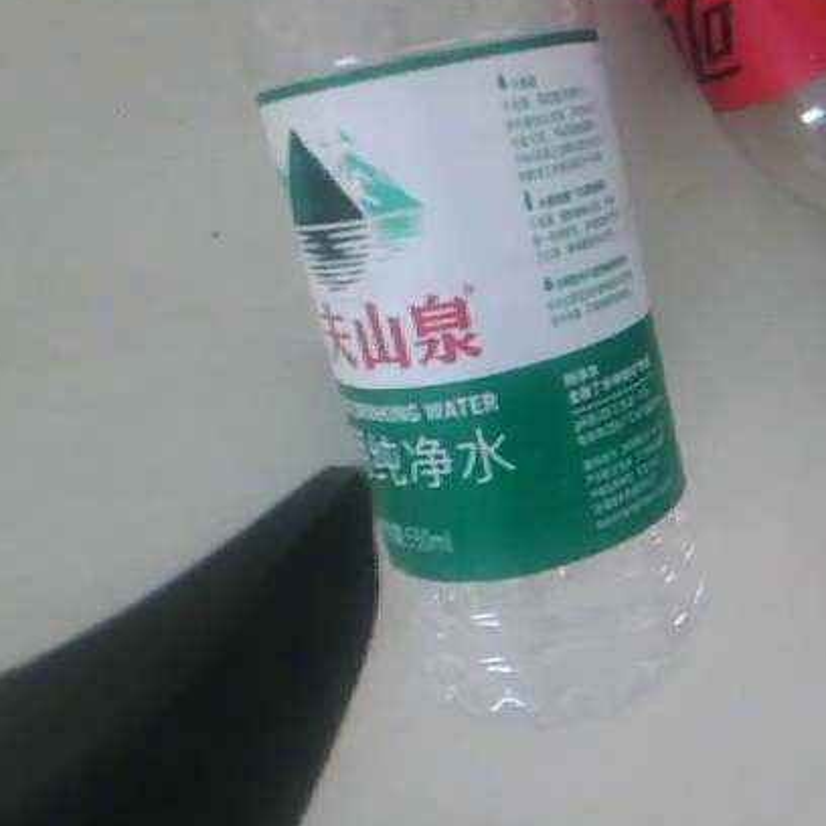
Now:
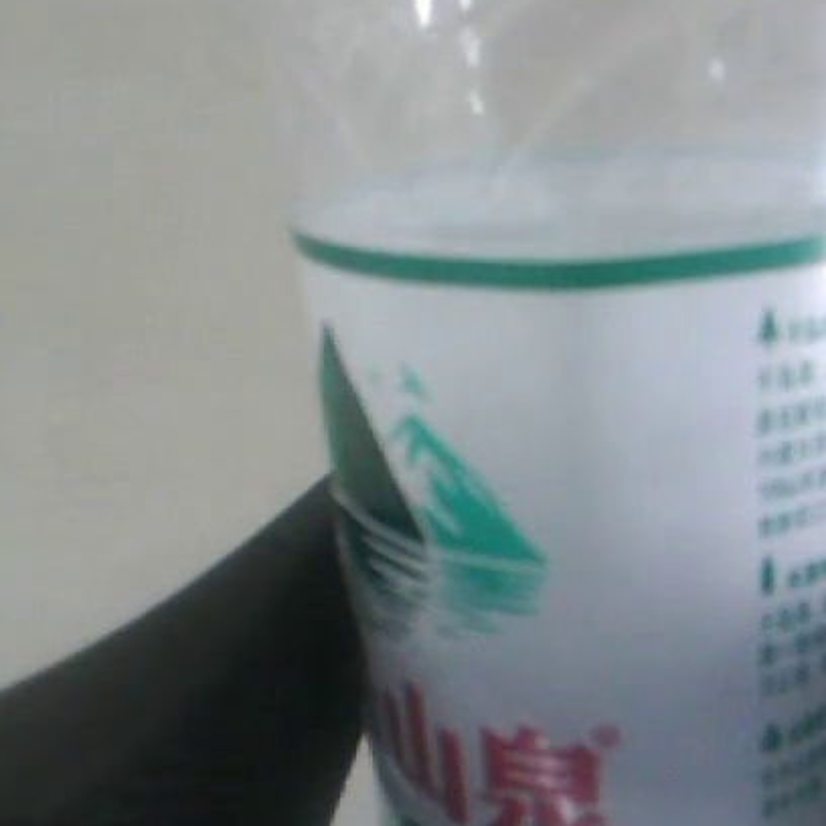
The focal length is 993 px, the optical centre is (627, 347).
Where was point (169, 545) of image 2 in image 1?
out of view
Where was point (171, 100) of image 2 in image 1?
out of view
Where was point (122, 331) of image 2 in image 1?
out of view
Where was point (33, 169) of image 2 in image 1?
out of view
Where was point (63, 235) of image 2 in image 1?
out of view
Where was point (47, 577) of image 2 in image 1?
out of view
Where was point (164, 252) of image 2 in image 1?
out of view
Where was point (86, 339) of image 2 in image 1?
out of view
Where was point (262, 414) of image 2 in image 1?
out of view
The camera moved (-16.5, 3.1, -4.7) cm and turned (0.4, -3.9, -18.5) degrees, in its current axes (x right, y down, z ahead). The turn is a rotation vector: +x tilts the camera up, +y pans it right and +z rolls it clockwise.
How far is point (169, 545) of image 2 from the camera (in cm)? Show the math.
In image 1: out of view, so can't triangulate
Depth by eye ≈ 25.5 cm
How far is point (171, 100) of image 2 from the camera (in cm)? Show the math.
In image 1: out of view, so can't triangulate
Depth by eye ≈ 23.5 cm
